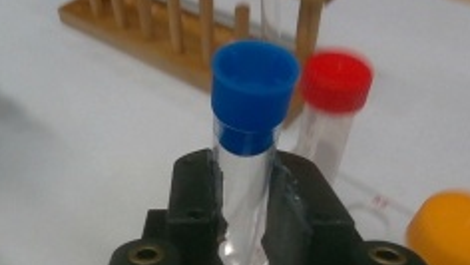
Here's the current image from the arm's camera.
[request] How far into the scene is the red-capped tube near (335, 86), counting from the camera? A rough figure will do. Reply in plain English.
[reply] 13 centimeters.
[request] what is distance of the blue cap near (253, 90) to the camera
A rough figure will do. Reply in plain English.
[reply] The depth is 7 centimeters.
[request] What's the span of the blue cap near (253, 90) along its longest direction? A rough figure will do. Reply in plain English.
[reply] Around 2 centimeters, longest side.
